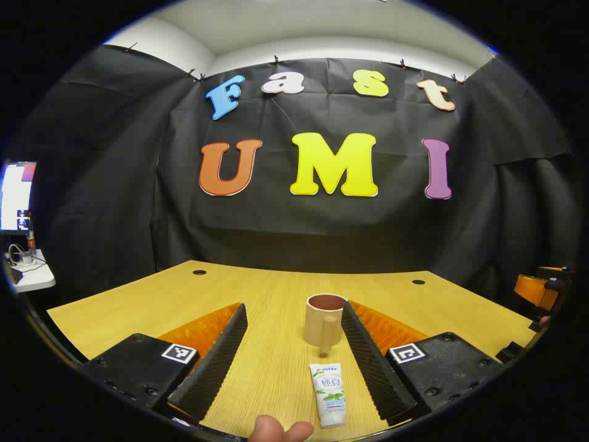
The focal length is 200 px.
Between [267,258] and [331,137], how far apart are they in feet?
2.09

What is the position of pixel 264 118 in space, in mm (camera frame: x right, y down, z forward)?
(-148, -572, 834)

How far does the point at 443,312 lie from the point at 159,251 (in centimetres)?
117.2

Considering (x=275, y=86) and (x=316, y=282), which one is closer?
(x=316, y=282)

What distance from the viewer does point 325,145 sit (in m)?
0.76

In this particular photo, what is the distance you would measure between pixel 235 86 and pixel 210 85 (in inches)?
9.94

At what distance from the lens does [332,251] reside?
2.376 feet

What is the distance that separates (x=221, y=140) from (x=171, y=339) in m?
0.99

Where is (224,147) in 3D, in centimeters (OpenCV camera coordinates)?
(-33.8, -40.8, 84.9)

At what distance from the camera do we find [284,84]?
868mm

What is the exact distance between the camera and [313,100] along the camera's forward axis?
31.60 inches

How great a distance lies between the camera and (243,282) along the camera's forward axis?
58.0cm

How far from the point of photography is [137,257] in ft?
2.42

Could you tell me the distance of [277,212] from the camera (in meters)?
0.77

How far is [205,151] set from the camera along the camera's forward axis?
33.76 inches

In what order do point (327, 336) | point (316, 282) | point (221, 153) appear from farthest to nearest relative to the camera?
point (221, 153) → point (316, 282) → point (327, 336)

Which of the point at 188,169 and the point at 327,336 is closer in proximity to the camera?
the point at 327,336

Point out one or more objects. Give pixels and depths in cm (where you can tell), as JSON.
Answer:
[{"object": "lit monitor", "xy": [15, 197]}, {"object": "wooden desktop", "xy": [270, 368], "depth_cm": 21.0}, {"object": "white toothpaste tube", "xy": [329, 393]}, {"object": "beige cup", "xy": [325, 319]}, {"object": "small white table", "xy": [34, 279]}]
